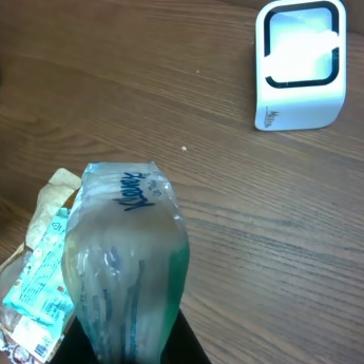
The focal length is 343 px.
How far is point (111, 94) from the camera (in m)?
0.475
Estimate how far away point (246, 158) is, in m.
0.412
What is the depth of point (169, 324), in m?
0.071
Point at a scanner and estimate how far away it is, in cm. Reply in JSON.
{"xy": [299, 63], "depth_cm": 35.6}
